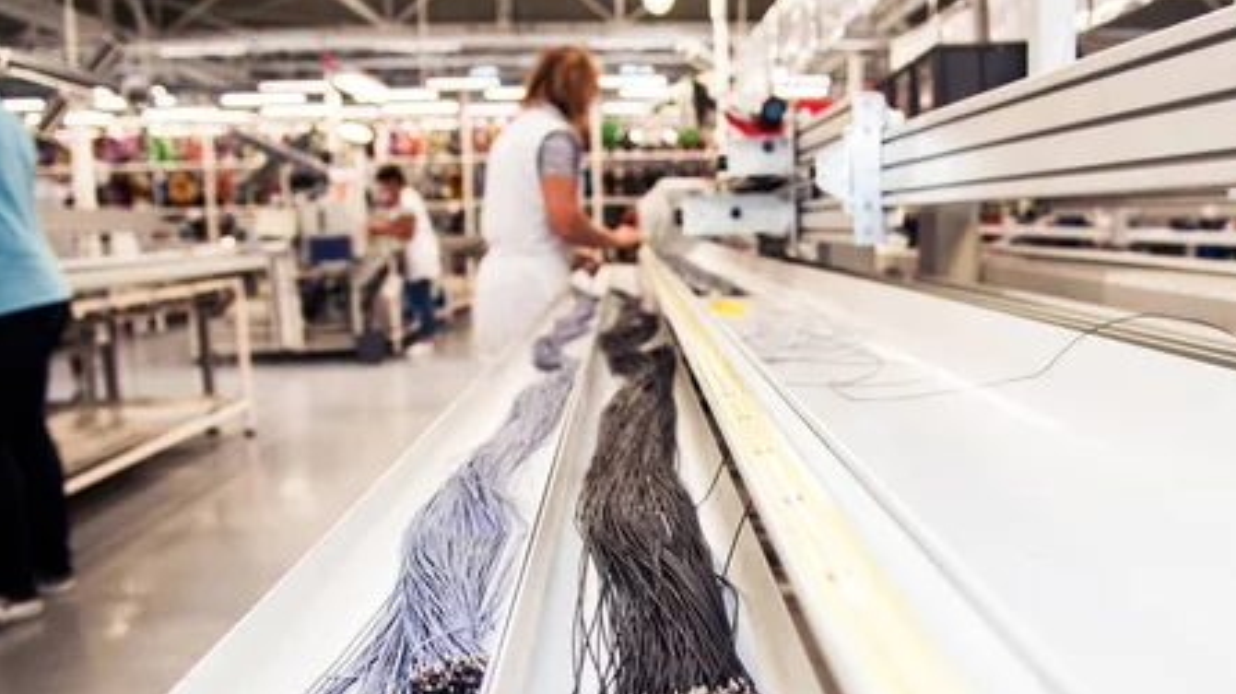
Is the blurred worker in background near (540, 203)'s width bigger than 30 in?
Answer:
No
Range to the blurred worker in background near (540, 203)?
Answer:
Approximately 138.5 in
